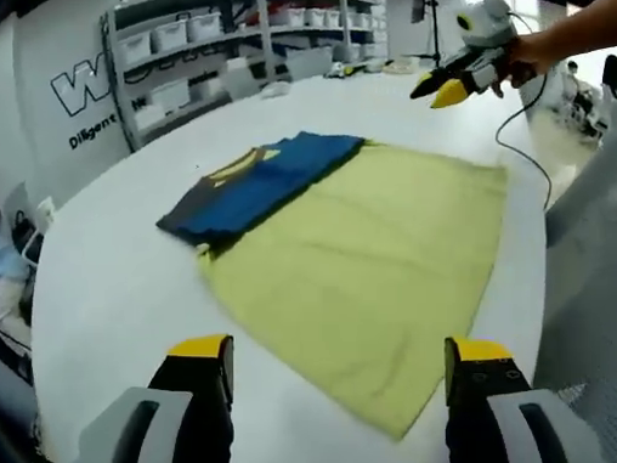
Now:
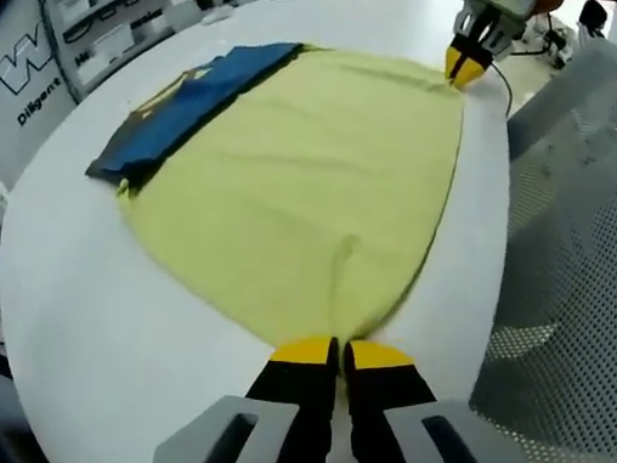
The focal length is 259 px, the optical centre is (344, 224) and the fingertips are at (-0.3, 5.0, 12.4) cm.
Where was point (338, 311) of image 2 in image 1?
[399, 390]
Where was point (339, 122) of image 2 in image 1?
[404, 223]
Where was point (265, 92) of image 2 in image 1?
[334, 186]
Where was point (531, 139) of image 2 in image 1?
[564, 230]
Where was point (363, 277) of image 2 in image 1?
[418, 364]
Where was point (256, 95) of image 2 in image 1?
[326, 187]
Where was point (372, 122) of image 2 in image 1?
[430, 223]
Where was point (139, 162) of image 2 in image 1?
[220, 231]
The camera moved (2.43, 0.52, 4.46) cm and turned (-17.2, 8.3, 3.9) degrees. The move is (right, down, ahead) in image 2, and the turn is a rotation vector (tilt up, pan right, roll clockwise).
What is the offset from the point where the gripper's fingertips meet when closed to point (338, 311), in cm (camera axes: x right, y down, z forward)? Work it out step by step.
Match in image 1: (399, 390)
Lens distortion: too large to triangulate
Depth ~ 13.2 cm
Right of the camera ~ -0.3 cm
Down from the camera ~ 4.6 cm
Offset = (right, down, depth) - fingertips = (-0.3, 4.6, 13.2) - (-0.3, 5.0, 12.4) = (0.0, -0.4, 0.8) cm
Between the fingers? maybe
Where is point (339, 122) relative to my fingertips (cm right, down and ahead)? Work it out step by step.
Match in image 1: (404, 223)
Lens distortion: too large to triangulate
Depth ~ 22.1 cm
Right of the camera ~ -0.4 cm
Down from the camera ~ -9.2 cm
Offset = (right, down, depth) - fingertips = (-0.4, -9.2, 22.1) - (-0.3, 5.0, 12.4) = (-0.1, -14.2, 9.7) cm
Between the fingers? no
